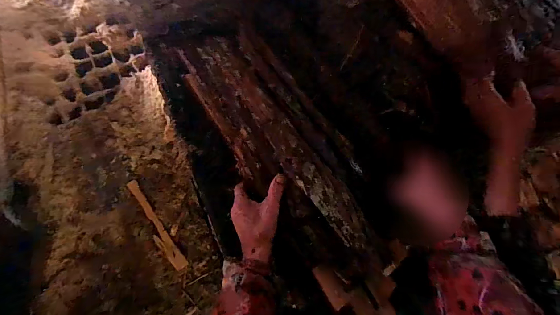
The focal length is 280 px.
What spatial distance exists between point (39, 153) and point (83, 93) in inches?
17.30

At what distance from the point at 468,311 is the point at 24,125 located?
168.1 cm

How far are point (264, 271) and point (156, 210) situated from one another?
1068mm

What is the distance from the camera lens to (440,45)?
57.7 cm

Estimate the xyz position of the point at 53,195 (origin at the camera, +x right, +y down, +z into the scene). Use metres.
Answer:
(-1.022, 0.172, 1.279)

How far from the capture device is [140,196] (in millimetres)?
1305

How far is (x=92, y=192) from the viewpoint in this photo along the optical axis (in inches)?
51.86

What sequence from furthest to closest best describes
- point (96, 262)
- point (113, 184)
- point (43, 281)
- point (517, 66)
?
1. point (113, 184)
2. point (96, 262)
3. point (43, 281)
4. point (517, 66)

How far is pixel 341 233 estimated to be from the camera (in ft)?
1.440

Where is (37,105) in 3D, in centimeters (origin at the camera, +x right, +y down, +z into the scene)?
(-112.6, -23.9, 131.6)

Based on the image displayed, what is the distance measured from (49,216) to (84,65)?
2.658 feet

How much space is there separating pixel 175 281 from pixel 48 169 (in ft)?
2.536

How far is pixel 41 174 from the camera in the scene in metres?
1.275

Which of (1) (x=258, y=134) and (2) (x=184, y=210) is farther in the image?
(2) (x=184, y=210)

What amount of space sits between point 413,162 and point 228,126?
341mm

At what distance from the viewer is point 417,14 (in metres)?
0.598

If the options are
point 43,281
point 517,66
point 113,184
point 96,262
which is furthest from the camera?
point 113,184

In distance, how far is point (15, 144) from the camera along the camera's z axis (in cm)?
119.9

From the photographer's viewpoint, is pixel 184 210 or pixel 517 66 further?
pixel 184 210

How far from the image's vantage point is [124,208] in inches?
50.08

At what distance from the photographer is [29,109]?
128.5 centimetres

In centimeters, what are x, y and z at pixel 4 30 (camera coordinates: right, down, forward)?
(-131.3, -60.4, 135.0)

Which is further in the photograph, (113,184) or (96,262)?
(113,184)
